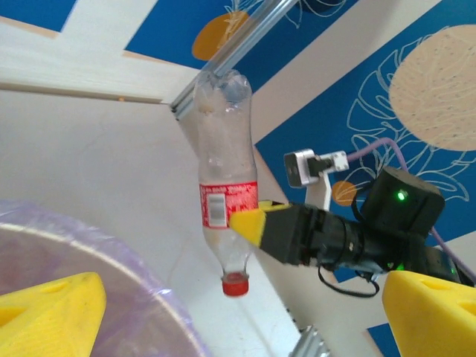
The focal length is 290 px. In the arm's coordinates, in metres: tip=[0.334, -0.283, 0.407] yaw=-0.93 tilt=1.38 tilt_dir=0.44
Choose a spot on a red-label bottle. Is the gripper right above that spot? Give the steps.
Red-label bottle: pixel (226, 186)
Going straight down, the gripper lands: below the picture
Offset right in the picture ≈ 0.070 m
Offset up in the picture ≈ 0.171 m
Picture right, in the arm's axes = (cos(yaw), sin(yaw)) = (cos(-0.93), sin(-0.93)) = (0.598, -0.802)
Picture up, in the arm's axes = (-sin(yaw), cos(yaw)) = (0.802, 0.598)
Move = offset right × picture right + offset up × picture up = 0.070 × (0.598, -0.802) + 0.171 × (0.802, 0.598) = (0.179, 0.046) m
Target = tip + move = (0.334, -0.283) + (0.179, 0.046) = (0.513, -0.237) m
Length of the move = √(0.179² + 0.046²) = 0.185 m
Lined up (within 0.02 m)? 0.185 ≥ 0.02, so no
